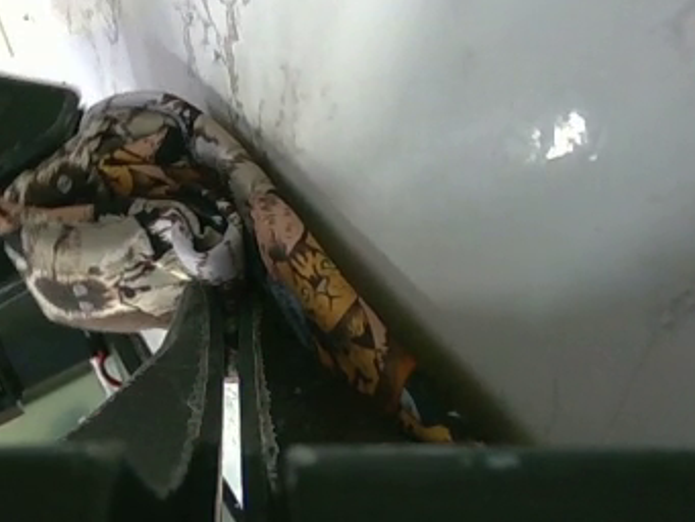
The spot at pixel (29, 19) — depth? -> roughly 27.4 centimetres
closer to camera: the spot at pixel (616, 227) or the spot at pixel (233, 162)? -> the spot at pixel (616, 227)
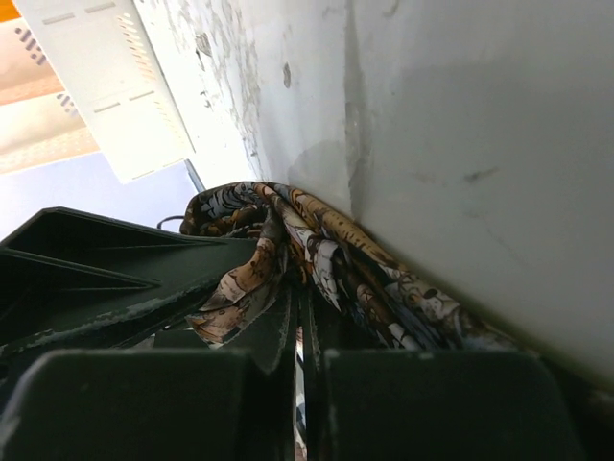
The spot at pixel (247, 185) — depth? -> roughly 14.7 centimetres
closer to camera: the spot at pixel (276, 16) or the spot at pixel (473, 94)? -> the spot at pixel (473, 94)
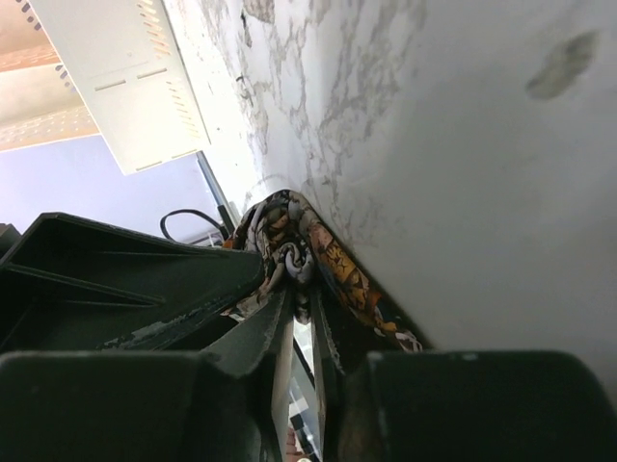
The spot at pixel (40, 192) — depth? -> roughly 63.5 centimetres
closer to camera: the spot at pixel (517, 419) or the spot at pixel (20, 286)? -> the spot at pixel (517, 419)
